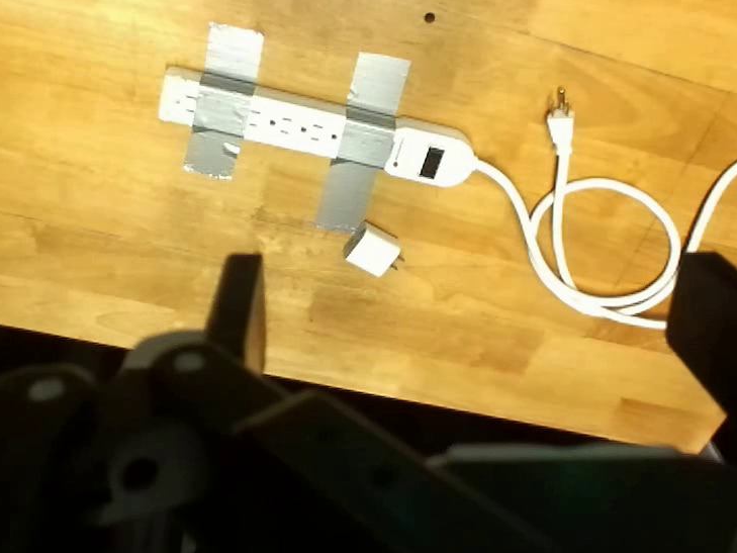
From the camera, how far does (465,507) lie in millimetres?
76

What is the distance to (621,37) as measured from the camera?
66.3 centimetres

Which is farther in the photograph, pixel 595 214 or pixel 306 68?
pixel 595 214

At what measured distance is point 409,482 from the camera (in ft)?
0.27

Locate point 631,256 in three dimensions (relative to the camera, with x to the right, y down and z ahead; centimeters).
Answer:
(27.7, -2.2, 78.9)

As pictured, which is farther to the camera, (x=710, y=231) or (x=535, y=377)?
(x=535, y=377)

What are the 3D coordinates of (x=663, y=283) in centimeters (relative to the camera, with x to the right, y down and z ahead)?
(31.4, 0.7, 79.8)

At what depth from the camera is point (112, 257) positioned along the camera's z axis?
2.560ft

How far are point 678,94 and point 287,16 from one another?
369 mm

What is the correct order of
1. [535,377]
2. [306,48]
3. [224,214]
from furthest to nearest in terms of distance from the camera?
[535,377] > [224,214] > [306,48]

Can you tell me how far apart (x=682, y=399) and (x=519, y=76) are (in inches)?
18.36

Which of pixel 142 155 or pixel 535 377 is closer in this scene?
pixel 142 155

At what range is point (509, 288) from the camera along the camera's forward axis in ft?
2.65

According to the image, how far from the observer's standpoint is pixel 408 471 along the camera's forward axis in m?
0.08

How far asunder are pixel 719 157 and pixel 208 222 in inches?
20.16

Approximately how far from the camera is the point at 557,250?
0.77 meters

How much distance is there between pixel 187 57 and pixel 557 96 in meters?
0.34

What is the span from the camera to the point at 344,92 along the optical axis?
2.244 ft

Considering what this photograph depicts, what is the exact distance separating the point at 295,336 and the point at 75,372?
73.7 cm

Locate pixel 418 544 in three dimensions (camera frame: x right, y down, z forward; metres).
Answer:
(0.005, 0.026, 0.074)

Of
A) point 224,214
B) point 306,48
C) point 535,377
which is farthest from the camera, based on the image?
point 535,377

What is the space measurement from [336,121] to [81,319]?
1.240ft

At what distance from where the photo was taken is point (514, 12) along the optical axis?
64.7cm
